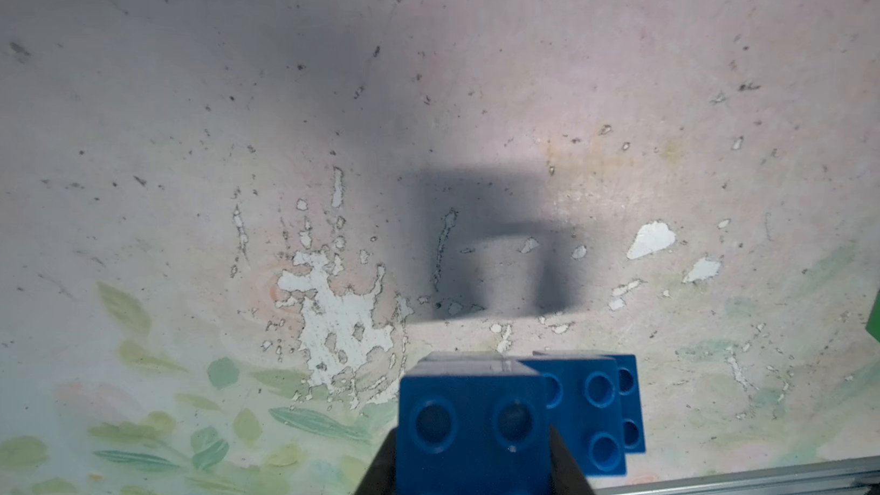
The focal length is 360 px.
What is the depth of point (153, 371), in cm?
19.0
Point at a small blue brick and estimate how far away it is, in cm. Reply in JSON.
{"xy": [636, 400], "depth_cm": 13.8}
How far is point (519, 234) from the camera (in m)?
0.153
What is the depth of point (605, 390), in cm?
12.0
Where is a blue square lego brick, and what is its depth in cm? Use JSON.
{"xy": [474, 454], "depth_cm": 6.9}
